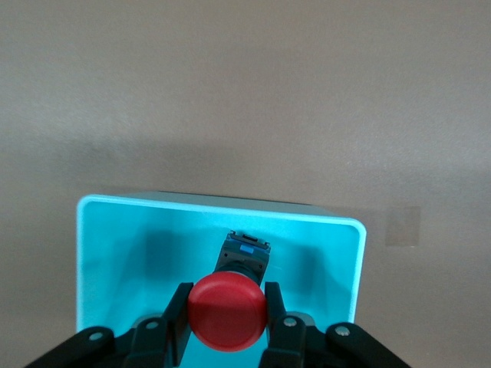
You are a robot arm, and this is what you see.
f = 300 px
Does a 6 cm opening suffice to grasp the red button seen at (x=225, y=302) across its width? Yes
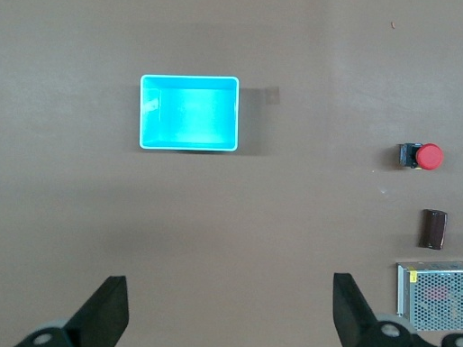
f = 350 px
Does a 1.6 cm opening suffice to grasp the red cap seen at (x=430, y=155) across its width? No
